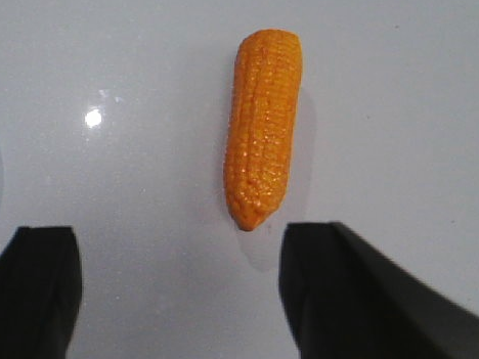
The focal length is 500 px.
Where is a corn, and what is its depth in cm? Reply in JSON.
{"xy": [262, 127], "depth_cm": 29.9}
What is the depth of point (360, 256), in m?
0.094
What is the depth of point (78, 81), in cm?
37.3
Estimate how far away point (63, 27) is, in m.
0.399
